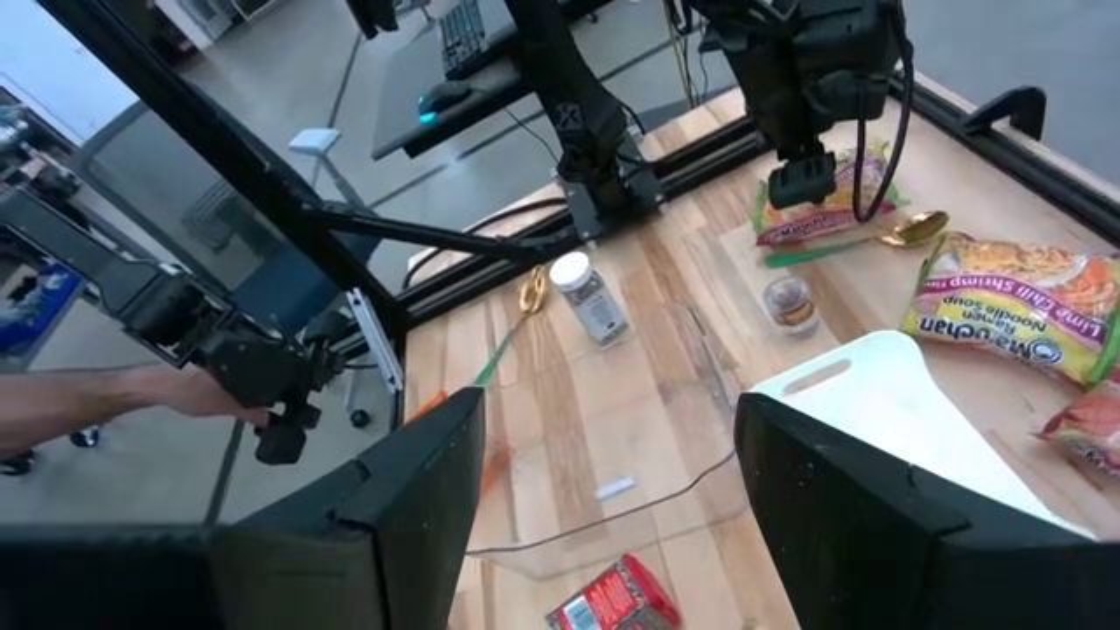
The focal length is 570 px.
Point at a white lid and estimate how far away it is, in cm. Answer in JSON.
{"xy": [569, 272], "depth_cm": 60.4}
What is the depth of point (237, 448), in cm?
232.5
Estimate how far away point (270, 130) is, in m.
3.946
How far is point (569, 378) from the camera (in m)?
0.651
